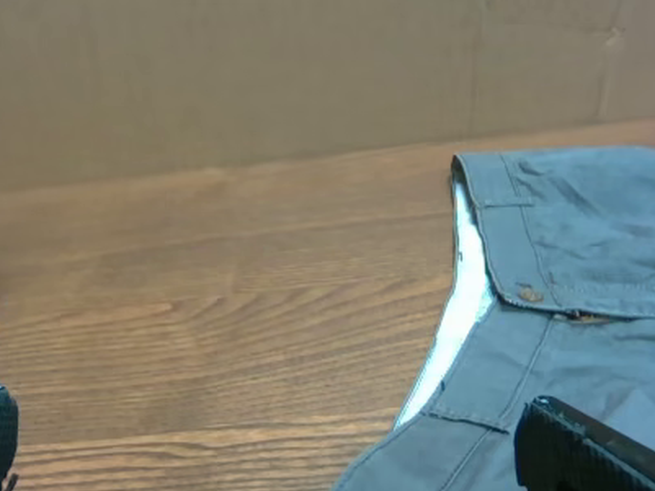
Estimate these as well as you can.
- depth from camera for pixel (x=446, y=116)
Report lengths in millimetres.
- The depth is 617 mm.
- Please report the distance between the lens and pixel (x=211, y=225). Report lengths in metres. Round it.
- 0.49 m or so.
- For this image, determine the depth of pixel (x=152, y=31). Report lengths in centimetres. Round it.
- Roughly 52 cm.
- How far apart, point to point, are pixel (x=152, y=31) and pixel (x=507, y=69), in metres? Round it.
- approx 0.38 m
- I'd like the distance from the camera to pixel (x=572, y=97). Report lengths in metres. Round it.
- Somewhere near 0.63 m.
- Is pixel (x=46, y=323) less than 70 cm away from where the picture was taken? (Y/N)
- Y
